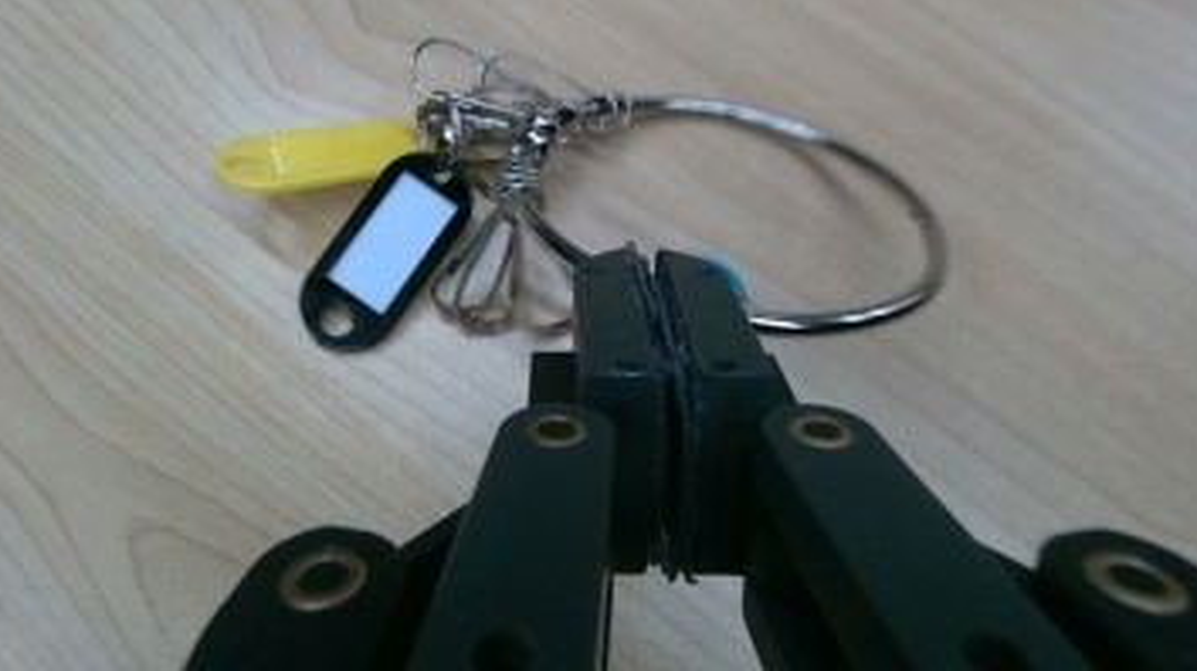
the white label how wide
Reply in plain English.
Probably around 0.6 inches.
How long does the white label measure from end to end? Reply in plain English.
It's about 1.1 inches long.
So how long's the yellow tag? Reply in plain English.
Maybe 1.7 inches.
